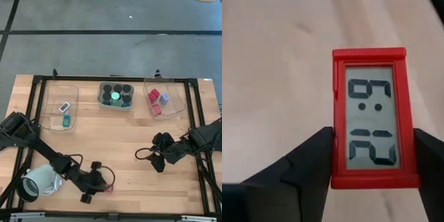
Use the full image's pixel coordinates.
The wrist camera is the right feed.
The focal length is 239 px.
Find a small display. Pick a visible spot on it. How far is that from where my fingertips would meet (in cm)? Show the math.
Where the fingertips would meet: at (370, 138), depth: about 11.0 cm
Small display: at (368, 128), depth: about 10.5 cm
Ahead = object depth - fingertip depth = 10.5 - 11.0 = -0.5 cm
Right of the fingertips: about -0.1 cm
Down from the fingertips: about -0.5 cm
Straight-line distance = sqrt(ahead^2 + right^2 + down^2) = sqrt((-0.5)^2 + (-0.1)^2 + (-0.5)^2) = 0.7 cm
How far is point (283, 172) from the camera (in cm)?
6.4
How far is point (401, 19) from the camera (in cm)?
21.0
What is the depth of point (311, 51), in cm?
18.5
